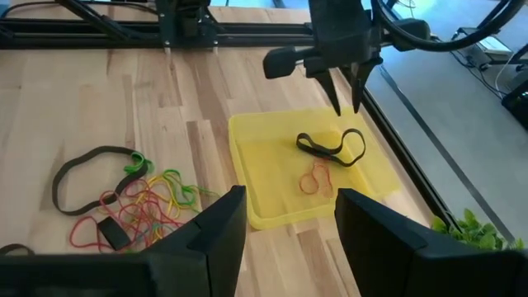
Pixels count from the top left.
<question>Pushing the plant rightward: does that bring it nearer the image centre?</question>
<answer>no</answer>
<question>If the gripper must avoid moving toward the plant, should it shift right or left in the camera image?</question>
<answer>left</answer>
